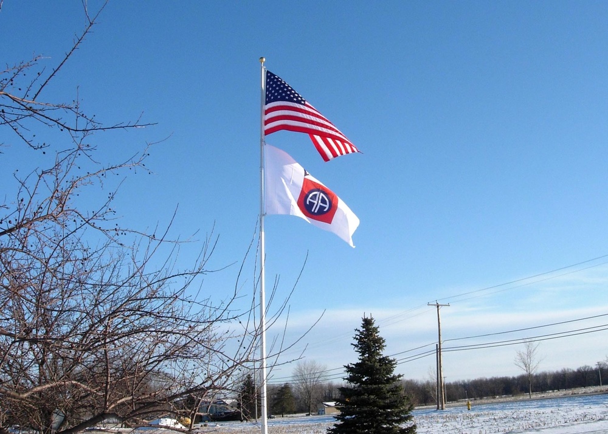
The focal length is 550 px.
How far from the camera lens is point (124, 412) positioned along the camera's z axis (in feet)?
13.8

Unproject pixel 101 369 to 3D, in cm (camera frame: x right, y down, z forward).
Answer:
(-155, 117, 423)

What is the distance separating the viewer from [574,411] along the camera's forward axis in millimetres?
29516

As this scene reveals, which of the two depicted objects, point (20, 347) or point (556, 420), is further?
point (556, 420)

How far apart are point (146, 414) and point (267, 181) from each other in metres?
6.36

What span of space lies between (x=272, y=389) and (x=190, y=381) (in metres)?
1.93

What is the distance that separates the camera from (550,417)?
89.5ft

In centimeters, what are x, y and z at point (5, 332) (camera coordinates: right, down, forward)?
(-193, 74, 356)

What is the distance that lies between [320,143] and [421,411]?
41.6 m

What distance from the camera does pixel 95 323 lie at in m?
3.73

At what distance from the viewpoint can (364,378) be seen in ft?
59.1

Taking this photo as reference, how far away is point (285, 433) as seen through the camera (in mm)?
30453

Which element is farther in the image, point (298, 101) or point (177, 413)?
point (298, 101)

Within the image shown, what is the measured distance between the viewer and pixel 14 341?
3355 millimetres

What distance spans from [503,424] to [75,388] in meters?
26.4

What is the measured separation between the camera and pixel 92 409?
424 centimetres

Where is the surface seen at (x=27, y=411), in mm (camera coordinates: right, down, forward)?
(-2141, 1510, 4273)

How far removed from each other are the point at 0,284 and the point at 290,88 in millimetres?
8019

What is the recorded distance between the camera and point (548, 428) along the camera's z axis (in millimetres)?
22094

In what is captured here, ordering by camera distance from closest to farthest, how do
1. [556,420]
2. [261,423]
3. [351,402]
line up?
[261,423], [351,402], [556,420]

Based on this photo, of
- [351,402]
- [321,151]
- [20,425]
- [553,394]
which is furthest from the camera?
[553,394]

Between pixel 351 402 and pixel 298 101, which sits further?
pixel 351 402

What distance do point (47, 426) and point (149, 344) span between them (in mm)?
1304
